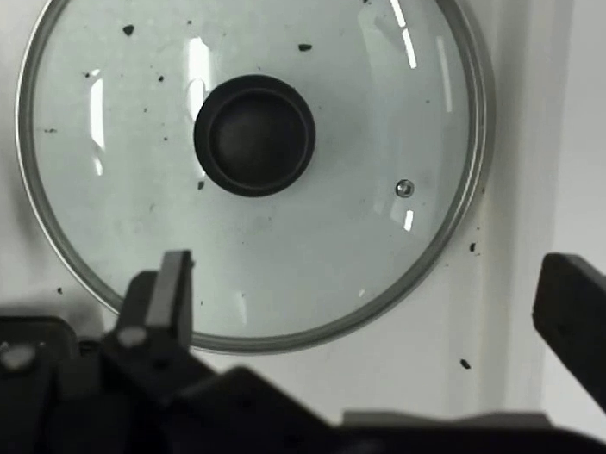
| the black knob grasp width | 5.6 cm |
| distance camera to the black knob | 28.6 cm |
